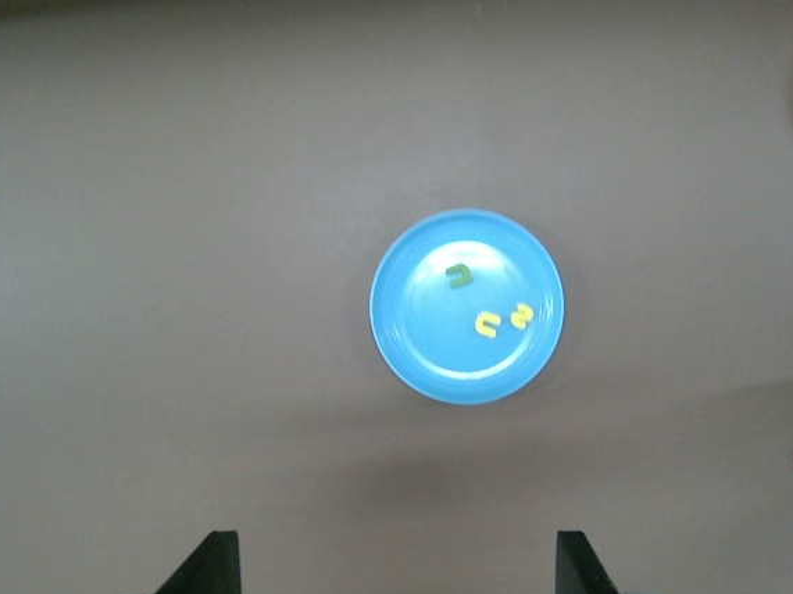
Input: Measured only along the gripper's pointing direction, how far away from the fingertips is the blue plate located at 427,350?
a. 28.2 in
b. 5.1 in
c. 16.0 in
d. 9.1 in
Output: c.
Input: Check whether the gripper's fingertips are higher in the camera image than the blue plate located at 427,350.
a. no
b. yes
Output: a.
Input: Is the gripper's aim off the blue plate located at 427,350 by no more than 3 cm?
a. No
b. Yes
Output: b.
